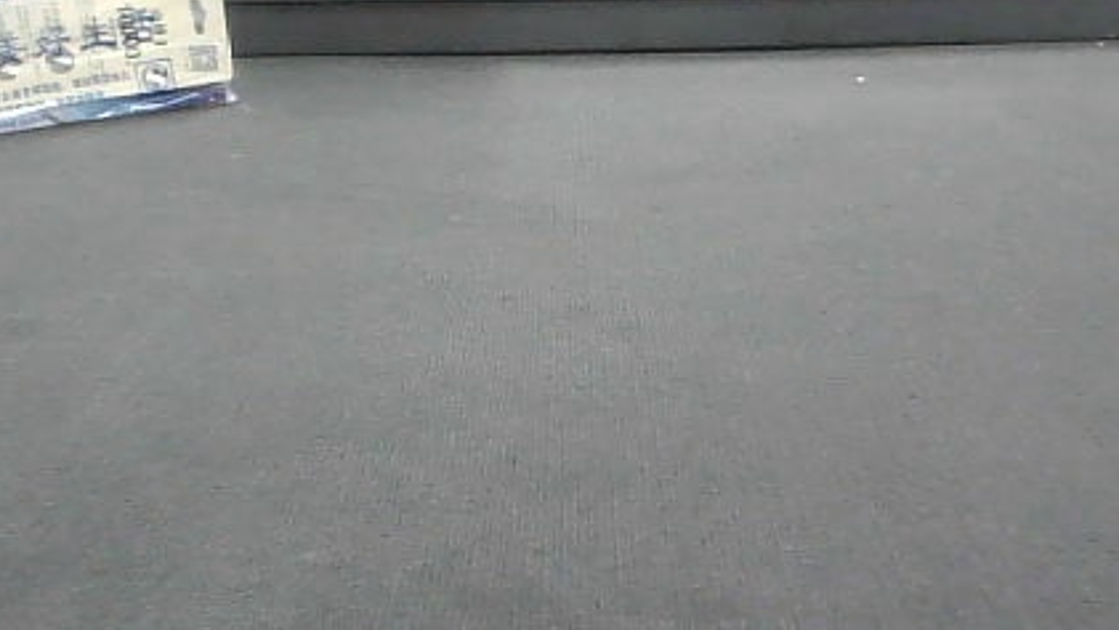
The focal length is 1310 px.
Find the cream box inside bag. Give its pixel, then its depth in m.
(9, 57), 0.794 m
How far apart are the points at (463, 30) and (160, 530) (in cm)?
71.1
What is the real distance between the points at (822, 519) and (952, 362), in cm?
12.6
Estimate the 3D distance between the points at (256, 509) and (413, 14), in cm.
70.4
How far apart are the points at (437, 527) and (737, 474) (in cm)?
9.2
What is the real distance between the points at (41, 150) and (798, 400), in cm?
54.0
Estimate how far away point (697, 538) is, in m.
0.362
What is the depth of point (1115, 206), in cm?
63.1
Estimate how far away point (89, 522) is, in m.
0.373
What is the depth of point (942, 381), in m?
0.454
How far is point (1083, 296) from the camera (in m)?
0.526
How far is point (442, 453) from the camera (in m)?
0.413
